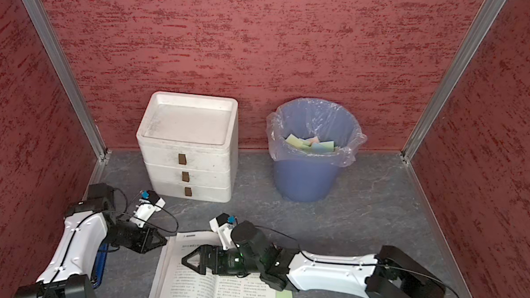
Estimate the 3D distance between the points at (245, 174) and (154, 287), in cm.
49.4
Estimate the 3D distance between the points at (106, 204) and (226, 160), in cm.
38.0
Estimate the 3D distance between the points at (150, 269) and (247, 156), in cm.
53.7
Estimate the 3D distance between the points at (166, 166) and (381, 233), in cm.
70.3
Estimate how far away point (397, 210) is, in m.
1.073
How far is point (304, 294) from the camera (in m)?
0.888
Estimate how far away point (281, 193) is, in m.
1.089
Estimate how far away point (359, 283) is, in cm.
50.7
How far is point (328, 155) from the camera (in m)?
0.845
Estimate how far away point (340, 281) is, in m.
0.549
